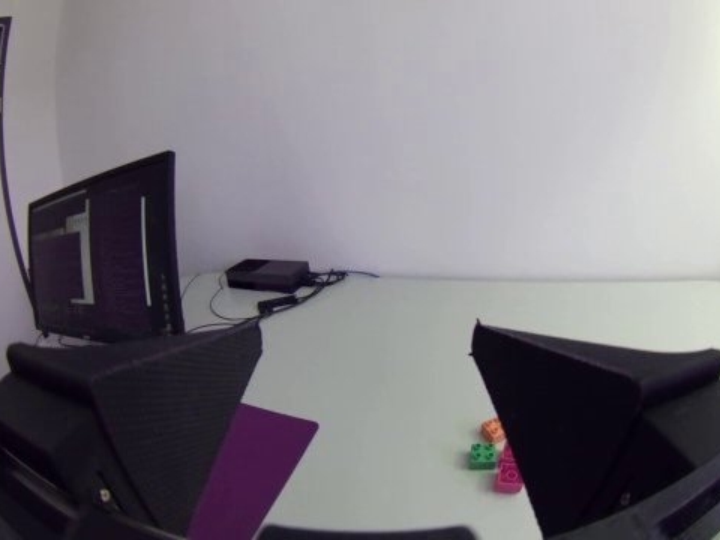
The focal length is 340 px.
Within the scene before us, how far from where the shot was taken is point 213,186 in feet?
3.471

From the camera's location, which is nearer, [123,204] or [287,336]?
[123,204]

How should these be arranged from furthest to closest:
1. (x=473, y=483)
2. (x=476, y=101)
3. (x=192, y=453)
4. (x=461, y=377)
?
(x=476, y=101) > (x=461, y=377) > (x=473, y=483) > (x=192, y=453)

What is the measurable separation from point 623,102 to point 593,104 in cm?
9.1

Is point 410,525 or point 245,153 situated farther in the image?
point 245,153

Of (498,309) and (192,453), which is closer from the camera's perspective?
(192,453)

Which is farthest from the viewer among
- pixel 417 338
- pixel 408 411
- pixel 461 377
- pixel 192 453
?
pixel 417 338

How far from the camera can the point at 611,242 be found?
2.349 ft

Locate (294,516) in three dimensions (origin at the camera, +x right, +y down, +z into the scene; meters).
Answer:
(-0.076, 0.291, 0.319)

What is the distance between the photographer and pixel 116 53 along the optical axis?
981 mm

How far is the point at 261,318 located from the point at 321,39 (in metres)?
0.752

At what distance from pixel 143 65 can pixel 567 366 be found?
151.1cm

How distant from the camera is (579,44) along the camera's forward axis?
1.839 feet

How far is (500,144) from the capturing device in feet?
2.418

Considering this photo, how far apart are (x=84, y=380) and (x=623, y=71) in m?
0.993

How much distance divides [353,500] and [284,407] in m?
0.211

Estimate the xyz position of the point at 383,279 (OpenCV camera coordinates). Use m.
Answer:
(0.066, 0.028, 0.964)

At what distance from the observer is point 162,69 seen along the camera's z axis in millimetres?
945

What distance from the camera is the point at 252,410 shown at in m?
0.500

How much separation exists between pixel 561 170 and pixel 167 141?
4.238ft

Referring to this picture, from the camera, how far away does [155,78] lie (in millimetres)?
970

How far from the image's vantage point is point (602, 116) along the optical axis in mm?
613

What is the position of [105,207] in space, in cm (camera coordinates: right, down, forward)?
(-54.4, -12.1, 57.1)
